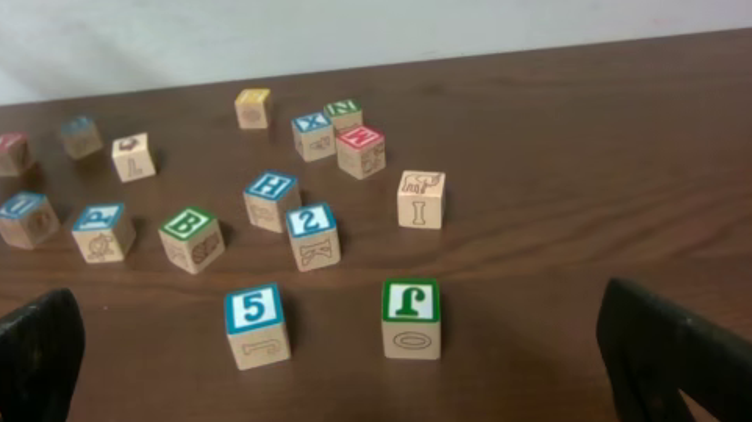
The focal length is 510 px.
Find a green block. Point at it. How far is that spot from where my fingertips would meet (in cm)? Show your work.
Where the fingertips would meet: pixel (330, 334), depth ~ 9.5 cm
Green block: pixel (410, 296), depth ~ 27.2 cm
Forward = object depth - fingertip depth = 27.2 - 9.5 = 17.7 cm
Right of the fingertips ~ 4.3 cm
Down from the fingertips ~ 4.5 cm
Distance = sqrt(forward**2 + right**2 + down**2) = sqrt(17.7**2 + 4.3**2 + 4.5**2) = 18.8 cm
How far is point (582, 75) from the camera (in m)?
0.54
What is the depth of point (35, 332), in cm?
8.0
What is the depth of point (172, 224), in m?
0.35
